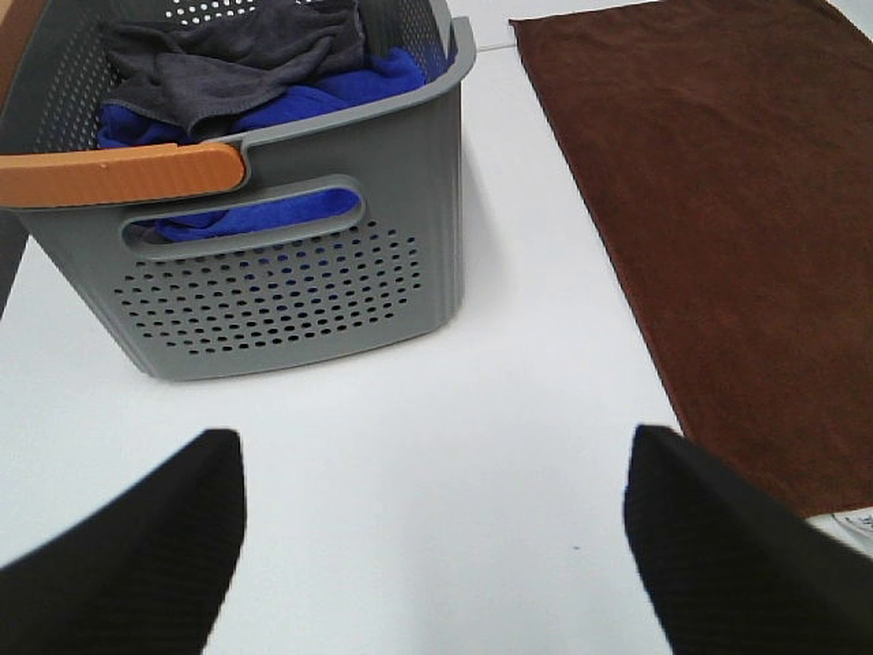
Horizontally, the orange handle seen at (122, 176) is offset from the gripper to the left.
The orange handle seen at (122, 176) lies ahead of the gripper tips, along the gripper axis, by 8.2 inches.
